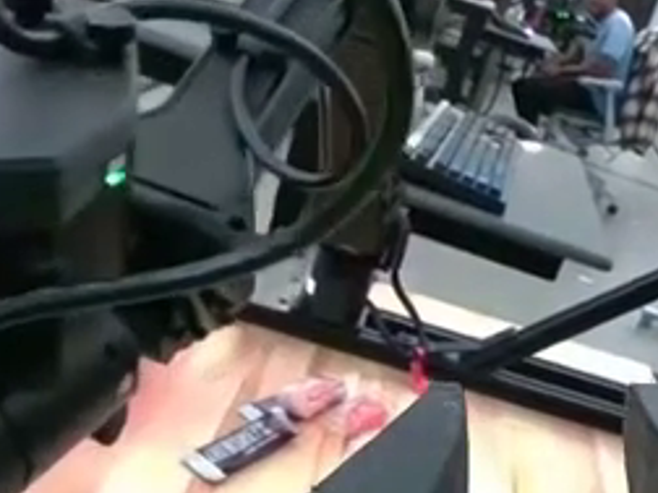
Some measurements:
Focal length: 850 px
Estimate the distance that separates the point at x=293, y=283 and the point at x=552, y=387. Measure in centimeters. 26.2 centimeters.
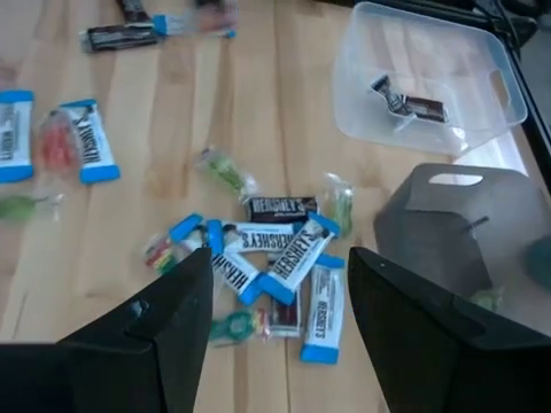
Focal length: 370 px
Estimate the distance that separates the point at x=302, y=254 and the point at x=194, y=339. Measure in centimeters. 26.4 centimeters.
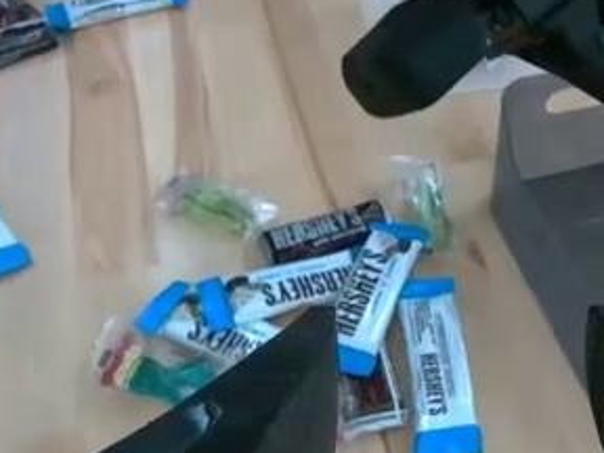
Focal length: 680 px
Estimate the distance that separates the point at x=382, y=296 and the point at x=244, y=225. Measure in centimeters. 9.2 centimeters.
